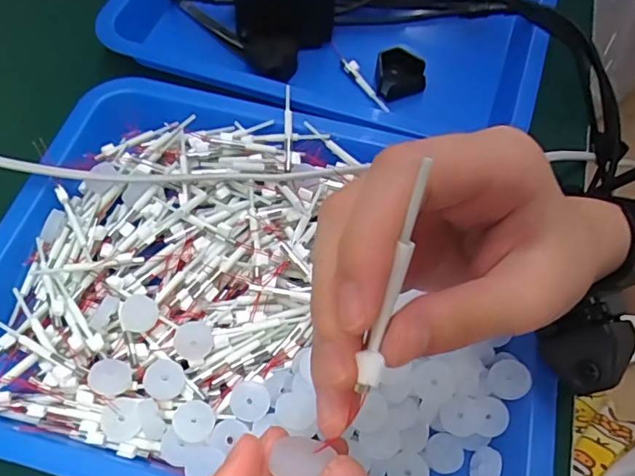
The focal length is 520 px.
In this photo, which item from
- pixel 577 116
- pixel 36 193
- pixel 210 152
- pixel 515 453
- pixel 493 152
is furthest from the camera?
pixel 577 116

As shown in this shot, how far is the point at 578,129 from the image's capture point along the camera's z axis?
435 millimetres

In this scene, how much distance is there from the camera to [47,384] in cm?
27.0

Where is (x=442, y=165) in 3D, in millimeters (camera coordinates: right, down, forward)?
(31, -17, 134)

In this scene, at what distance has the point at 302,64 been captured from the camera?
1.434 ft

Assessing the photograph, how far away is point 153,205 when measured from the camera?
32.2 centimetres

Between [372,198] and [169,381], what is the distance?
0.585ft

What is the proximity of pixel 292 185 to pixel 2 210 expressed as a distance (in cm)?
19.5

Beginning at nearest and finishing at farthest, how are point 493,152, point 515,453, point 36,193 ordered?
1. point 493,152
2. point 515,453
3. point 36,193

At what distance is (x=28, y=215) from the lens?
308 millimetres

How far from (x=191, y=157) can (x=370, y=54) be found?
0.595 ft

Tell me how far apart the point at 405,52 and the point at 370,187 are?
0.333 m

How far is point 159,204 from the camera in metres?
0.322

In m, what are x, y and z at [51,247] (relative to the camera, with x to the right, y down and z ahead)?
(-0.162, 0.007, 0.309)

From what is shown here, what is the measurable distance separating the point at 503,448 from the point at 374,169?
0.664ft

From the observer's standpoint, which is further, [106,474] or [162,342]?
[162,342]

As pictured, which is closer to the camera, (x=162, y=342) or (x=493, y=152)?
(x=493, y=152)

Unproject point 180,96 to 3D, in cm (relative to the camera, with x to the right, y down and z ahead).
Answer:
(-9.6, -9.6, 37.1)

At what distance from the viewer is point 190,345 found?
26.9 cm

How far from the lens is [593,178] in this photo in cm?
45.2

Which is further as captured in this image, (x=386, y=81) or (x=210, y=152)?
(x=386, y=81)

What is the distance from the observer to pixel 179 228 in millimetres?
322
